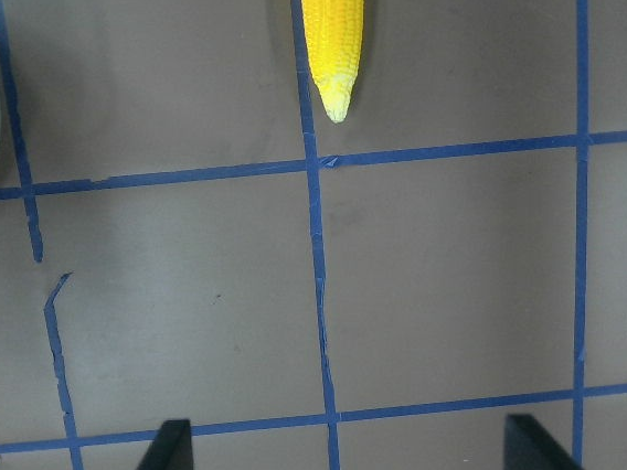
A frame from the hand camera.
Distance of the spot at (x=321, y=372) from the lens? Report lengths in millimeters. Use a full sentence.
From where the picture was taken, the spot at (x=321, y=372) is about 478 mm away.
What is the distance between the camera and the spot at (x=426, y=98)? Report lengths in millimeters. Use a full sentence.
The spot at (x=426, y=98) appears at a camera distance of 439 mm.
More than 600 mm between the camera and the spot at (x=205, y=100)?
no
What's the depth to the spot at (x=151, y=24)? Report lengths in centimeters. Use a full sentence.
Looking through the camera, the spot at (x=151, y=24) is about 41.8 cm away.
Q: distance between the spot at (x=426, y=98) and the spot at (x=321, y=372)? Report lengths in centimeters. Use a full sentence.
The distance of the spot at (x=426, y=98) from the spot at (x=321, y=372) is about 26.3 cm.
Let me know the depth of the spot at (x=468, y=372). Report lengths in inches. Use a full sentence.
The estimated depth of the spot at (x=468, y=372) from the camera is 19.1 in.
